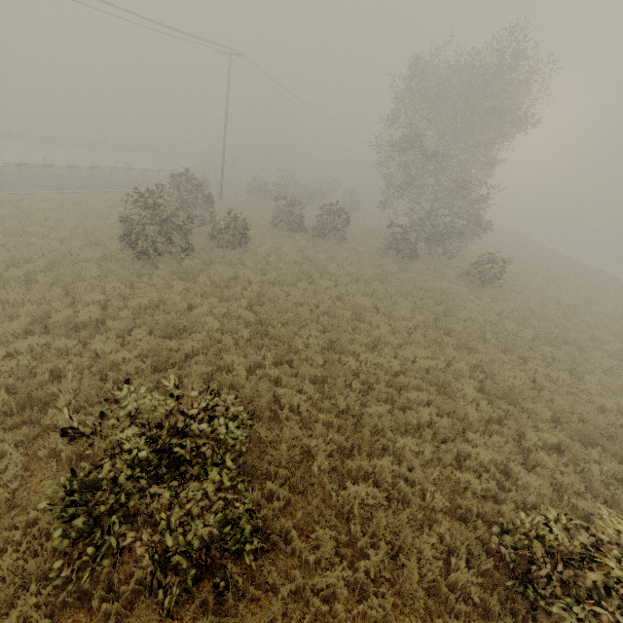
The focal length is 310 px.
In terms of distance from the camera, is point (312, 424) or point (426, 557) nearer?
point (426, 557)

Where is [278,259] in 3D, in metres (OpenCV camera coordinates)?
(-1.83, -2.92, 17.47)

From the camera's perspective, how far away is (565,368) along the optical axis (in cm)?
1220

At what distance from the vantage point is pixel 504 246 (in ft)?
114

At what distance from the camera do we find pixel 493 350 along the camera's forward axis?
1223 centimetres

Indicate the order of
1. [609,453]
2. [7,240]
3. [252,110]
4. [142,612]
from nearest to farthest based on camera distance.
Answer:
[142,612]
[609,453]
[7,240]
[252,110]

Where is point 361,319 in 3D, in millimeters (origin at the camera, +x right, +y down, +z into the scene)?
(2101, 347, 13055)

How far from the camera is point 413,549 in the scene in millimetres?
5508

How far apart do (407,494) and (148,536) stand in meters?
4.85

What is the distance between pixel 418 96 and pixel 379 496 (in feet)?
78.9

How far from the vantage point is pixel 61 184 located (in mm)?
24500

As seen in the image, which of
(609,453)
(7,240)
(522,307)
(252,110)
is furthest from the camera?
(252,110)

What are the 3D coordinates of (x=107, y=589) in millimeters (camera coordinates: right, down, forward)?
(-2882, 3928, 4402)

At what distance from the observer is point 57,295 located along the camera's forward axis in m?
9.86

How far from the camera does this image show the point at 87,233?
16.5 metres

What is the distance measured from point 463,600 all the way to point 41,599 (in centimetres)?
612

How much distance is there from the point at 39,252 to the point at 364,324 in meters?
13.5

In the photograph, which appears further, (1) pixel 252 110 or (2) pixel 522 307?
(1) pixel 252 110

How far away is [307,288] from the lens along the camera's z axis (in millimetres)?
14773

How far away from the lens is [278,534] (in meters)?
5.47

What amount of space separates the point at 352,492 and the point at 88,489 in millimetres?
4252

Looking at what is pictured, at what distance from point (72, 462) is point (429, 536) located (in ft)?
21.9
